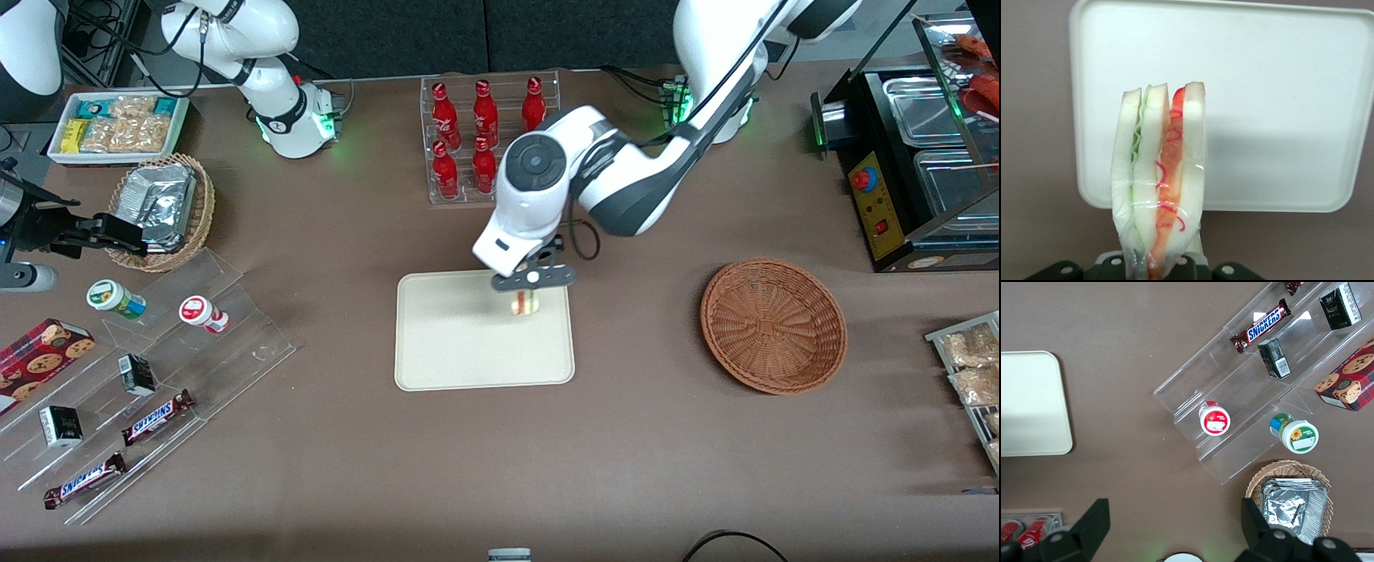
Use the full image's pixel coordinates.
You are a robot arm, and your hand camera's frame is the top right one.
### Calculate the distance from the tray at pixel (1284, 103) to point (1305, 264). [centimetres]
Straight line: 25.3 centimetres.

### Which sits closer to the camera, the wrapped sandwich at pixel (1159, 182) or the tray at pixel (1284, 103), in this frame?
The wrapped sandwich is closer.

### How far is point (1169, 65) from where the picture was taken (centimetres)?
I'd say 34.7 centimetres.

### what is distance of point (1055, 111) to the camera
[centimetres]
35.2 centimetres or so.

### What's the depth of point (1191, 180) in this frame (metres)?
It's 0.126 metres away.

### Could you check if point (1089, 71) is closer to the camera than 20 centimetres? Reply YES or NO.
NO

